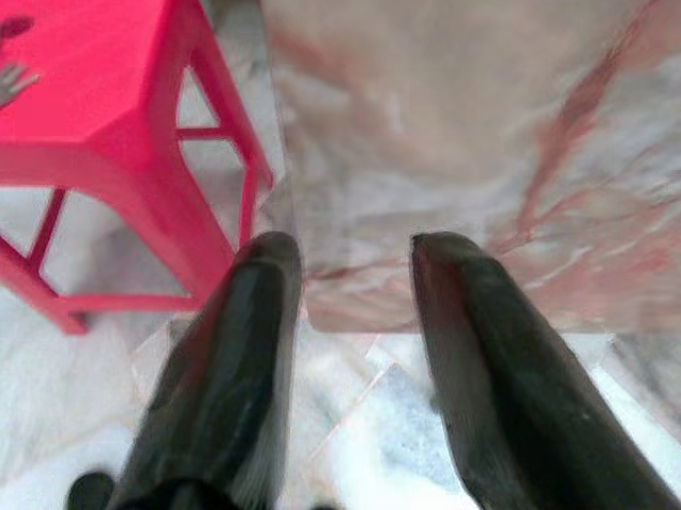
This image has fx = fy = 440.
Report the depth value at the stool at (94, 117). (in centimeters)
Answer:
~35.1 centimeters.
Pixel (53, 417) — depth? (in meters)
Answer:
~0.669 meters.
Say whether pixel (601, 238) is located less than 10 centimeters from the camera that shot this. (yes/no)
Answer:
No.
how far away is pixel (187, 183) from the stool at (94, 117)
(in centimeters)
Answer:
~11.6 centimeters.
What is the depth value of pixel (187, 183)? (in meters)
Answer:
~0.453 meters.
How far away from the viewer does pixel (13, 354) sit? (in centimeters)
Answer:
~71.5 centimeters.
